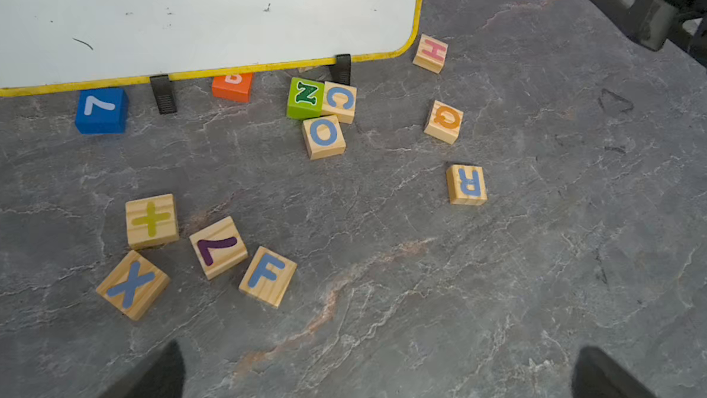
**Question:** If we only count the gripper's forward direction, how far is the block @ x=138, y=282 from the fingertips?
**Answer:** Around 13 cm.

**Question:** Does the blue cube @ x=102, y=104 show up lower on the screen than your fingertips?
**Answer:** No.

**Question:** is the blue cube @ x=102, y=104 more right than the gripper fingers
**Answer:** No.

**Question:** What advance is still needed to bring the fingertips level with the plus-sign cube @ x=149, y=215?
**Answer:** Around 16 cm.

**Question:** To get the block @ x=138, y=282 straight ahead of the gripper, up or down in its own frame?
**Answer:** Down.

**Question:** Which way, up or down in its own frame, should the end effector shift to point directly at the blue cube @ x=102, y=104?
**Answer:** Down.

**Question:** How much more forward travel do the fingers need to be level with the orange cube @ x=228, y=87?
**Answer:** Around 26 cm.

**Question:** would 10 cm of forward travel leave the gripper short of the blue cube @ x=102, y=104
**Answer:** Yes.

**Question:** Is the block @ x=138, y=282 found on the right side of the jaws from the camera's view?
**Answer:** No.

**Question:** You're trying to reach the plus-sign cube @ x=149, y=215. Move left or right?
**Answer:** Left.

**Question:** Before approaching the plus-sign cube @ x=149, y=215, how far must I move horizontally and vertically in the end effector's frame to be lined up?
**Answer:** Left 15 cm, then down 8 cm.

